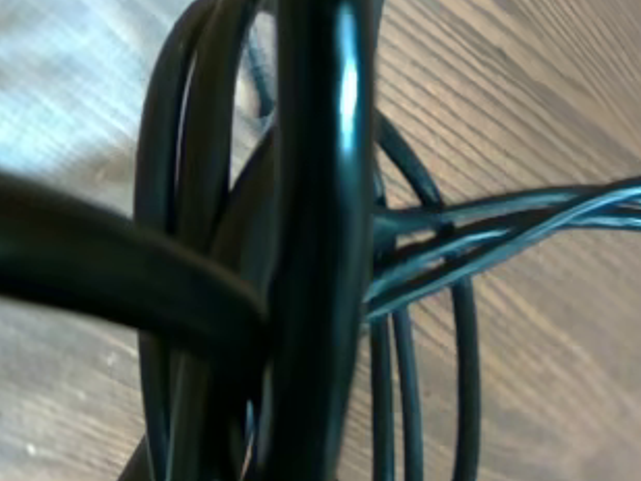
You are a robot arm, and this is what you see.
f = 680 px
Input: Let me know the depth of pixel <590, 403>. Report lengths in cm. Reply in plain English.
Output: From the lens, pixel <590, 403> is about 44.5 cm away.
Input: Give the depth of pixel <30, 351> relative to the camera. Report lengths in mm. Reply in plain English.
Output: Measured from the camera, pixel <30, 351> is 232 mm away.
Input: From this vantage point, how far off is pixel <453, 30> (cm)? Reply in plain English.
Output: Relative to the camera, pixel <453, 30> sits at a depth of 32.2 cm.
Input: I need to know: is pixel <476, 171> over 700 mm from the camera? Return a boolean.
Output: false
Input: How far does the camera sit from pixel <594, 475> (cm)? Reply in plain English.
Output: The depth of pixel <594, 475> is 46.2 cm.
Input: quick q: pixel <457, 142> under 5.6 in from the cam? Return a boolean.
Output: false
